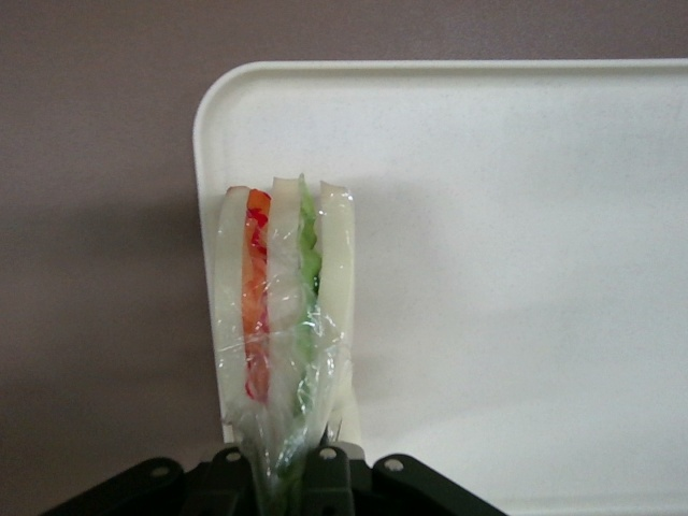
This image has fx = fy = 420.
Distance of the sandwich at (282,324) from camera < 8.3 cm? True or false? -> False.
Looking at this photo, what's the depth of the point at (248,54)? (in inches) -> Somewhere near 7.6 in.
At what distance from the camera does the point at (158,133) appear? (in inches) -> Approximately 7.9 in.
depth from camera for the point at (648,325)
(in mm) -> I'd say 233 mm.
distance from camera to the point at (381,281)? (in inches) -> It's roughly 8.6 in from the lens.
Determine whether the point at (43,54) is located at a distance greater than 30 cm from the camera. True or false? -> False.
